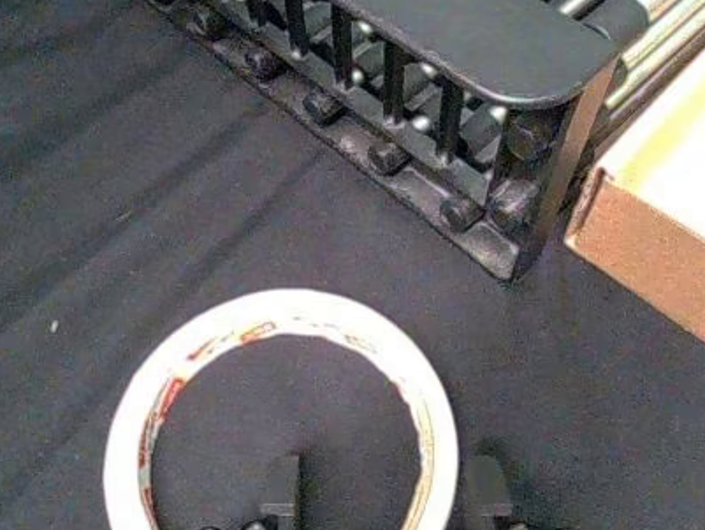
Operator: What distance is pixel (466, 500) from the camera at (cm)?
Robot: It's 17.1cm away.
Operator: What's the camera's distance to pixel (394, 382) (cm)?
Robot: The camera is 19.8cm from pixel (394, 382).
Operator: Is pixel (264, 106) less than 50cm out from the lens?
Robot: yes
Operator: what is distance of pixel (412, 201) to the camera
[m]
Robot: Maybe 0.228m.
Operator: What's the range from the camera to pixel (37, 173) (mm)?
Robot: Maybe 247mm.
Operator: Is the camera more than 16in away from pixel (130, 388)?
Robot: no
